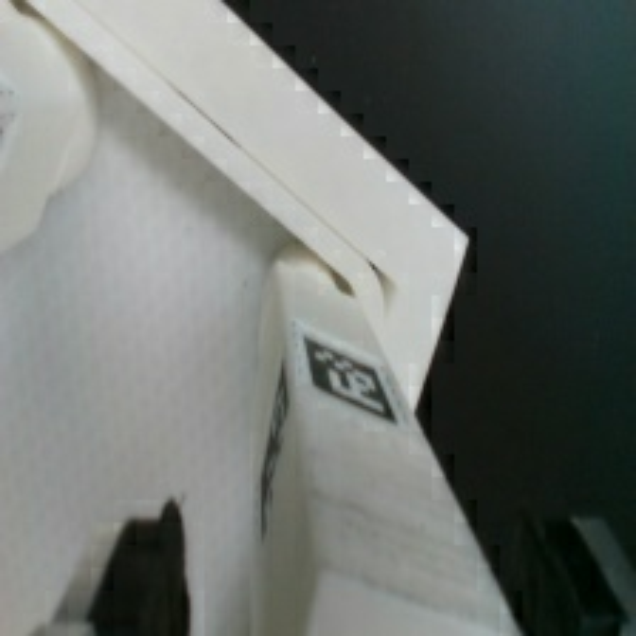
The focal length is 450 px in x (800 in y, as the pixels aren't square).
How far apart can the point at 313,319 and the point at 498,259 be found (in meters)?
0.104

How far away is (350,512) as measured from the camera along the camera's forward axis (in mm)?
77

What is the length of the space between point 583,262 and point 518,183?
0.039 m

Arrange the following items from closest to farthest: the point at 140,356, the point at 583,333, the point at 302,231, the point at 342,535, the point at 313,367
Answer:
the point at 342,535 < the point at 313,367 < the point at 302,231 < the point at 140,356 < the point at 583,333

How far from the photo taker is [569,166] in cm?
19.8

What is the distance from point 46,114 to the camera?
0.469 feet

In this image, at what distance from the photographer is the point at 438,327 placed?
0.568 ft

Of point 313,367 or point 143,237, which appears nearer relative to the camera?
point 313,367

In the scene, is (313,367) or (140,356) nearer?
(313,367)

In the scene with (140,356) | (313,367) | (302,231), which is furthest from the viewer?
(140,356)

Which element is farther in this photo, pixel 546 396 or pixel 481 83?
pixel 546 396

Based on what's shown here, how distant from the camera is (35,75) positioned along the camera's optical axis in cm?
14.1

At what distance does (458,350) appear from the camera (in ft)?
0.670

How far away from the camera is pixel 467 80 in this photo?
188 millimetres

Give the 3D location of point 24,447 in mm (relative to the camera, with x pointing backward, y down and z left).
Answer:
(-186, 31, 123)

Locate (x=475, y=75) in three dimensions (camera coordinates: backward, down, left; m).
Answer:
(-0.188, -0.056, -0.064)

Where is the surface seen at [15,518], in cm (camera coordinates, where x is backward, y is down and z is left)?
(-18.9, 4.9, 13.0)

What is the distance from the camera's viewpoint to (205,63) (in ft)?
0.503

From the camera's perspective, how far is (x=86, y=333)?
0.597 feet

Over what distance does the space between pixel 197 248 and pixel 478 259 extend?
121 mm

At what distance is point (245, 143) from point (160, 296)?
0.056 metres

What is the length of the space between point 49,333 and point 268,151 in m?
0.100

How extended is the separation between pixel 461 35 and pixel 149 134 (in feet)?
0.418
